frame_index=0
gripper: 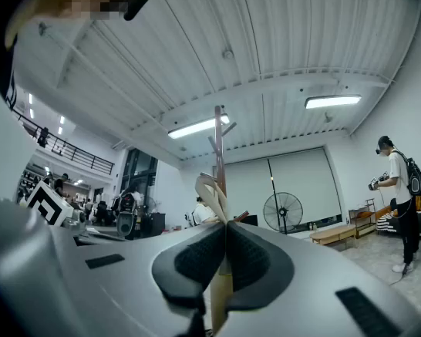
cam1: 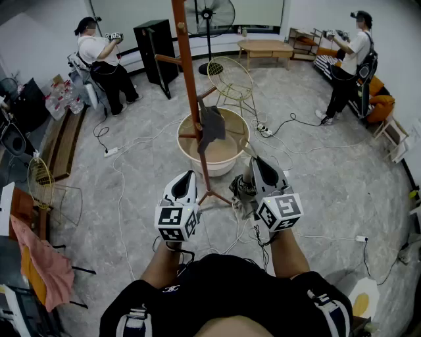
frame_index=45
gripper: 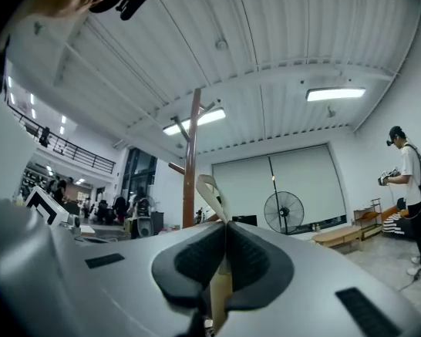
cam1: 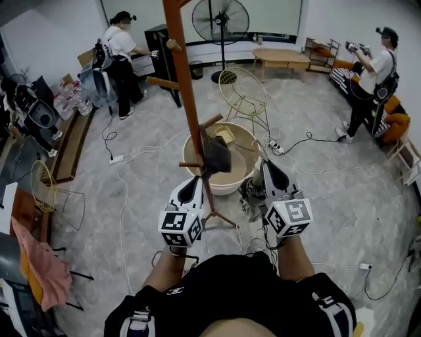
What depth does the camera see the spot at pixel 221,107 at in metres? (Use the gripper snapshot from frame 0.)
Roughly 2.16 metres from the viewpoint.
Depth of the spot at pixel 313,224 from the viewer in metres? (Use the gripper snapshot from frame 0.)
It's about 2.37 metres away.
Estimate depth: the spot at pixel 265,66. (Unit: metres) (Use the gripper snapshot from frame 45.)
The depth is 1.32 metres.
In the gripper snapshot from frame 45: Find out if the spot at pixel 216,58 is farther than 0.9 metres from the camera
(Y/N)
Y
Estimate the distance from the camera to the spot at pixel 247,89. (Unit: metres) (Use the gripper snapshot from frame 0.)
About 1.63 metres.
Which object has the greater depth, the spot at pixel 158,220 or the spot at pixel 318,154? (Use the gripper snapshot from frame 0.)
I'd go with the spot at pixel 158,220.
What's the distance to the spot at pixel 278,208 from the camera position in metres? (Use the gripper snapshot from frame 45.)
Depth: 2.21 metres.
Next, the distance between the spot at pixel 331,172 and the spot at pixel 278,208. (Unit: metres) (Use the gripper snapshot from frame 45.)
It comes to 2.17 metres.
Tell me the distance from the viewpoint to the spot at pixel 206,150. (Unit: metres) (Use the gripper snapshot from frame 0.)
Around 3.93 metres.
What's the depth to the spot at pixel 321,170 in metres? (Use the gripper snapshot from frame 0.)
Approximately 2.66 metres.
